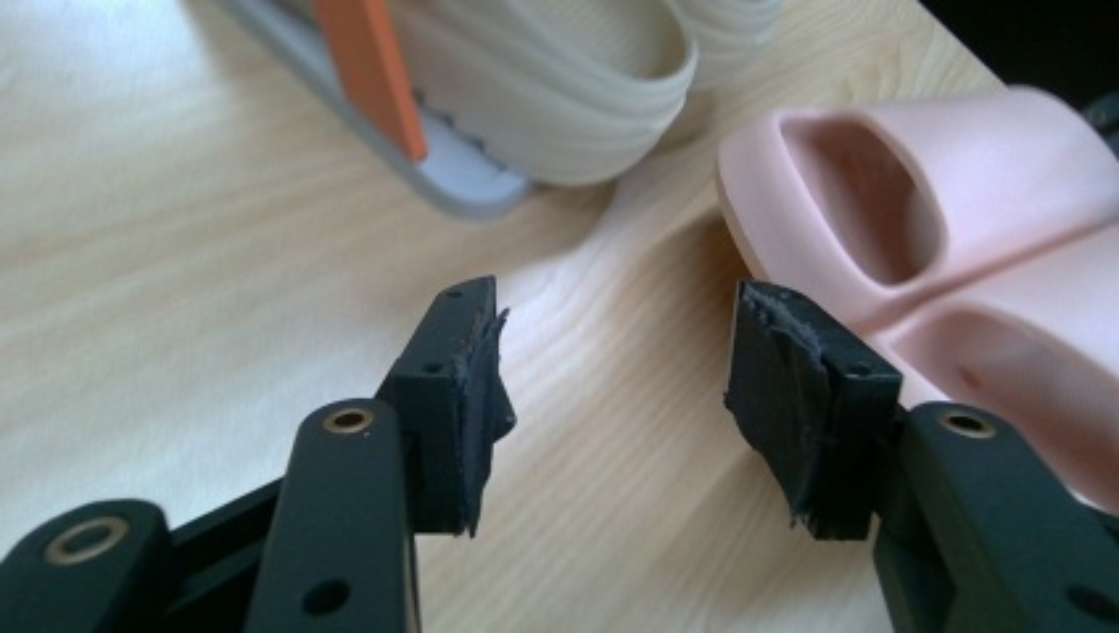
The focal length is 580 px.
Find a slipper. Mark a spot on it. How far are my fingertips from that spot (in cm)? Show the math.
Where the fingertips would meet: pixel (610, 326), depth ≈ 11.2 cm
Slipper: pixel (1001, 162), depth ≈ 19.8 cm
Ahead = object depth - fingertip depth = 19.8 - 11.2 = 8.6 cm
Right of the fingertips ≈ 14.4 cm
Down from the fingertips ≈ -5.6 cm
Distance = √(ahead² + right² + down²) = √(8.6² + 14.4² + (-5.6)²) = 17.7 cm
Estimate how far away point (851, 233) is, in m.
0.216
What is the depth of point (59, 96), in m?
0.189
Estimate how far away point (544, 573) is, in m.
0.178
